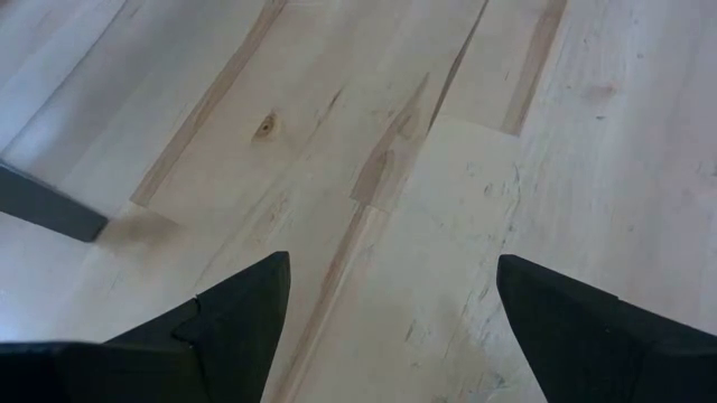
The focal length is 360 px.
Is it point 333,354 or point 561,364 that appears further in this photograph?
point 333,354

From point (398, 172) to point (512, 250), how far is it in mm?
64

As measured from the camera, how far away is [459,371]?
145 millimetres

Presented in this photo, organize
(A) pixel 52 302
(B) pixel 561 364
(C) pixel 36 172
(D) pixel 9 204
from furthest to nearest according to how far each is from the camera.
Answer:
(C) pixel 36 172 > (A) pixel 52 302 > (D) pixel 9 204 > (B) pixel 561 364

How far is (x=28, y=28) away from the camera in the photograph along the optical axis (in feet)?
0.80

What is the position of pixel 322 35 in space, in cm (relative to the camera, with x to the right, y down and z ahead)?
(-2.4, -10.3, 21.9)

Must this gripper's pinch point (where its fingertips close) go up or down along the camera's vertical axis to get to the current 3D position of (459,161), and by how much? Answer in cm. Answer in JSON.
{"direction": "up", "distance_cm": 4.0}

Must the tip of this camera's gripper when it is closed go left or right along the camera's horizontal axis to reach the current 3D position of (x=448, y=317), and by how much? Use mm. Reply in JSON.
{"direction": "right", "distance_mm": 27}

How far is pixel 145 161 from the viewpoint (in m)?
0.20

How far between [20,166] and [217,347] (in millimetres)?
222

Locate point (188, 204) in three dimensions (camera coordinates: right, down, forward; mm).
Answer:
(-88, 0, 184)

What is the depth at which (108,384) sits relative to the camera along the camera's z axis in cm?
4.1

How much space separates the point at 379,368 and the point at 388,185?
8.3cm

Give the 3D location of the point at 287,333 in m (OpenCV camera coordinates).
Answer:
(-0.032, 0.055, 0.157)

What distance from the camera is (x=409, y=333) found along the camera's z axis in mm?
152

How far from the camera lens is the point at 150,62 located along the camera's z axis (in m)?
0.22

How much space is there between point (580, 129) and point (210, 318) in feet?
0.62

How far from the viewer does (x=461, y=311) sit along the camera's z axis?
0.15 m

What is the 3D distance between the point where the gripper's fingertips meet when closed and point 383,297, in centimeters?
5.4

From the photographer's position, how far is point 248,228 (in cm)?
17.6

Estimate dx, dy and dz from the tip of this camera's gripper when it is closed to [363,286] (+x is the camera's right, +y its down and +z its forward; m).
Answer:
(-0.009, 0.017, 0.052)

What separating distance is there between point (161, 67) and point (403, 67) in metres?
0.15

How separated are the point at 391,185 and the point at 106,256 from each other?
0.14 meters

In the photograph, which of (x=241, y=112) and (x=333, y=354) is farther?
(x=241, y=112)

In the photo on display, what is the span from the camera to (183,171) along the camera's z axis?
19.1cm

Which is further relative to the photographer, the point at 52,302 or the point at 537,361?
the point at 52,302

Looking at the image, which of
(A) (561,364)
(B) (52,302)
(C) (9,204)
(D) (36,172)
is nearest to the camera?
(A) (561,364)
